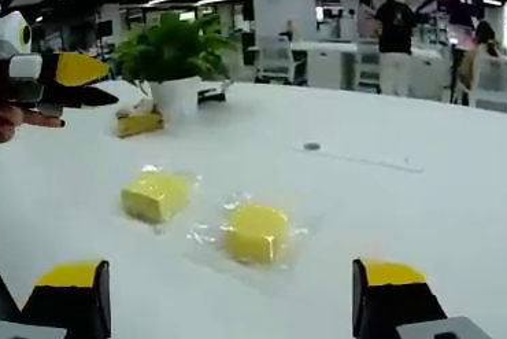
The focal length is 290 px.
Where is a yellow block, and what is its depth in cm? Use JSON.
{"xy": [258, 229], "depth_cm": 32.9}
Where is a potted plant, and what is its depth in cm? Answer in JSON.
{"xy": [176, 52], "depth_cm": 79.2}
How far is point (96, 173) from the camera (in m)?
0.577
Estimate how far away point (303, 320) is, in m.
0.239
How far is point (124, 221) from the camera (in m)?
0.417
